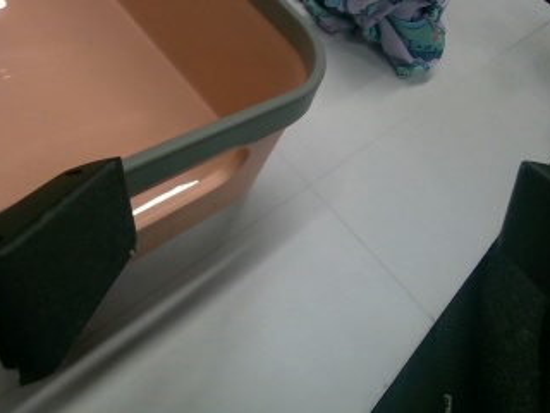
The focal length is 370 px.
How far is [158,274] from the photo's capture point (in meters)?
0.170

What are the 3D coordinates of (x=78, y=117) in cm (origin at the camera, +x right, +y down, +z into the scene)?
(-10.4, -4.7, 20.0)

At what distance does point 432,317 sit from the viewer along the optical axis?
20.3 cm

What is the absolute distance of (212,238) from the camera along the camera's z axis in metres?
0.187

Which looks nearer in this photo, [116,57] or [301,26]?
[301,26]

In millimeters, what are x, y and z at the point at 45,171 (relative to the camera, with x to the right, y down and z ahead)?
(-109, -17, 181)

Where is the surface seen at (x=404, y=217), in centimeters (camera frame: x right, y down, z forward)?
(8.2, 0.7, 23.2)

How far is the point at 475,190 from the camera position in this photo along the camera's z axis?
0.268 m

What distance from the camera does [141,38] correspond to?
24.2 cm

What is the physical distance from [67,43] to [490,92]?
1.163 feet

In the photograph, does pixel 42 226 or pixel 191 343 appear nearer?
pixel 42 226

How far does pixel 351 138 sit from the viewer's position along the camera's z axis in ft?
0.837

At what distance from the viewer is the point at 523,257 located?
8.0cm

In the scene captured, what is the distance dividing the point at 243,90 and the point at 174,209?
0.091 meters

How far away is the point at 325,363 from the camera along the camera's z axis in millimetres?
172

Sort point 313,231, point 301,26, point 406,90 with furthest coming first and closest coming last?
point 406,90 > point 313,231 > point 301,26

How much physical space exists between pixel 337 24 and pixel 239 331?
26.7 cm

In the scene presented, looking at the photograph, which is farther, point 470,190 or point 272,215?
point 470,190

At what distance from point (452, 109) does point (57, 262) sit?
32.7cm

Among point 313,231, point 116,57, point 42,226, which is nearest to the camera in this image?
point 42,226

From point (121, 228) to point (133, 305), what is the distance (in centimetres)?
9.0

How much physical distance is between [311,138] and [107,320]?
158 mm

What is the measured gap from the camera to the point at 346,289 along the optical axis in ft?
0.637
